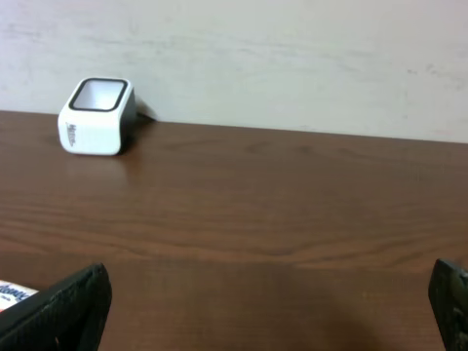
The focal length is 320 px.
The packet at pixel <1, 293> is located 0.246 m from the end effector's fingertips.
